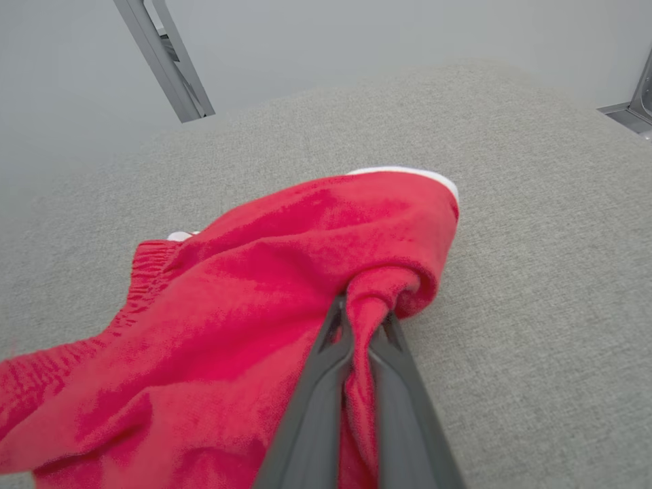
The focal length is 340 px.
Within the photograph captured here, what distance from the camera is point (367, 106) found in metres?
0.307

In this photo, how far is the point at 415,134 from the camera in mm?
254

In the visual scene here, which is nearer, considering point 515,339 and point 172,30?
point 515,339

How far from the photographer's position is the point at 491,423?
0.114 meters

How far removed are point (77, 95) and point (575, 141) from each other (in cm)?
70.2

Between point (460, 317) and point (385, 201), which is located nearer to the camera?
point (385, 201)

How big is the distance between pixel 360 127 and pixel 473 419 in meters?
0.229

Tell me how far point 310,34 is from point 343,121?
0.371 meters

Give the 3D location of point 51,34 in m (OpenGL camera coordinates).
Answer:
(-0.404, 0.311, -0.508)

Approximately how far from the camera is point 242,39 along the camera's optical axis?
0.558m

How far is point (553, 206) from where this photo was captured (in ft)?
0.575

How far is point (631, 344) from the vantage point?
11.8cm

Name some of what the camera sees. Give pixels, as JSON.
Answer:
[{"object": "garment", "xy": [248, 325]}]

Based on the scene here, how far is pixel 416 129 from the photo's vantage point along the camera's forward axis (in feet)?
0.854

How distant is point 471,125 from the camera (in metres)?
0.252

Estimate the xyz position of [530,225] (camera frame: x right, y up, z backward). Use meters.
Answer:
(0.109, 0.010, -0.170)

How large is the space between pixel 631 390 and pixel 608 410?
0.012 metres

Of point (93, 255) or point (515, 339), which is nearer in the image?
point (515, 339)
